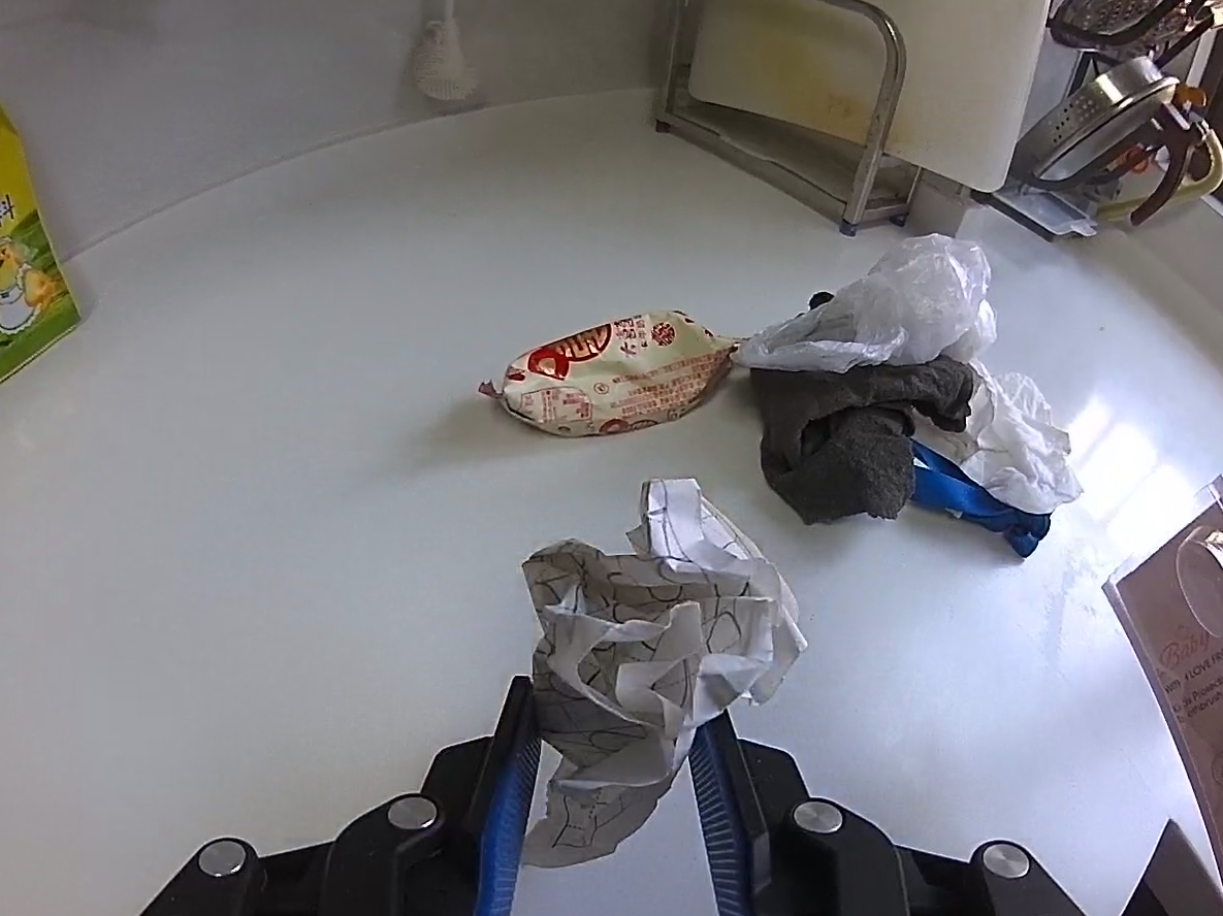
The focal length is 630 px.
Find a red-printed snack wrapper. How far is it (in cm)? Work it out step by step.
Location: (616, 372)
Opposite edges: (596, 325), (626, 432)
Span in the image = sqrt((626 - 596)**2 + (432 - 325)**2) = 111 px
Physical span ~ 4.4 cm
Distance = focal length * physical span / span in the image = 630 * 4.4 / 111 = 25.0 cm
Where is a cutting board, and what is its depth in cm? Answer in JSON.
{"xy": [779, 93], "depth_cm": 36.8}
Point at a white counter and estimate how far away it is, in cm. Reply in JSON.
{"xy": [255, 467], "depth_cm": 22.6}
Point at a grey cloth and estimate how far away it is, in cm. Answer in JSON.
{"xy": [861, 446], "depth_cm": 21.7}
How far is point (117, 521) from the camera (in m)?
0.204
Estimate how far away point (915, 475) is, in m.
0.233
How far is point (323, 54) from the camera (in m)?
0.287
